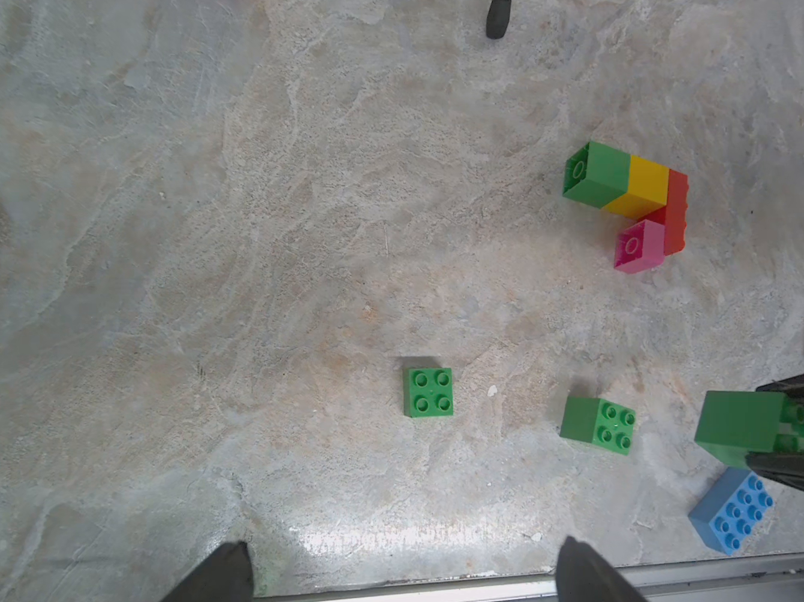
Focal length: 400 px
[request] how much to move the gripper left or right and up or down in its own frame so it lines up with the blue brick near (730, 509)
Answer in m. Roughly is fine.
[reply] right by 0.27 m and down by 0.18 m
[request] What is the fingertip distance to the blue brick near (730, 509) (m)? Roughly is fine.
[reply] approximately 0.36 m
